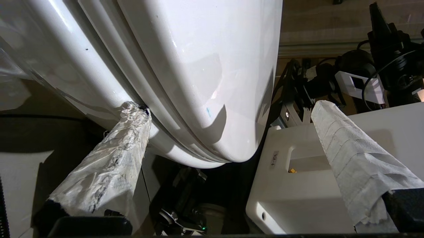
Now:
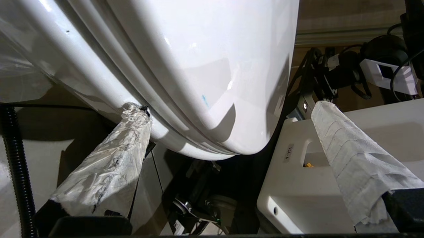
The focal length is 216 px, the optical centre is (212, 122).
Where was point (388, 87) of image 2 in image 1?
[360, 97]
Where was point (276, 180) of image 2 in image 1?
[263, 186]
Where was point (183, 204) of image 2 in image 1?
[169, 214]
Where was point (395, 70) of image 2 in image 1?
[365, 82]
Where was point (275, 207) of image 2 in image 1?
[263, 213]
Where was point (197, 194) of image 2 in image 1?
[183, 203]
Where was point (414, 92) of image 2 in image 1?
[382, 101]
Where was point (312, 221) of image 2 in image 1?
[300, 226]
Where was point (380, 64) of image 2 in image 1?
[352, 76]
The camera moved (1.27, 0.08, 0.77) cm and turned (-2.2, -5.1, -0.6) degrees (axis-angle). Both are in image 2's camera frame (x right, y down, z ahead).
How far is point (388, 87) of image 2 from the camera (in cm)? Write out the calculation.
Match in image 1: (360, 97)
Lens distortion: small
Without the rotation = (360, 97) rotated by (2.2, 5.1, 0.6) degrees = (391, 88)
Parallax in x = 391 − 388 = 3 px, too small to triangulate
Depth by eye ≈ 49.6 cm
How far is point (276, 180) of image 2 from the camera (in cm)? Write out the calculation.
Match in image 1: (263, 186)
Lens distortion: small
Without the rotation = (263, 186) rotated by (2.2, 5.1, 0.6) degrees = (282, 179)
Parallax in x = 282 − 276 = 6 px, too small to triangulate
Depth by eye ≈ 31.9 cm
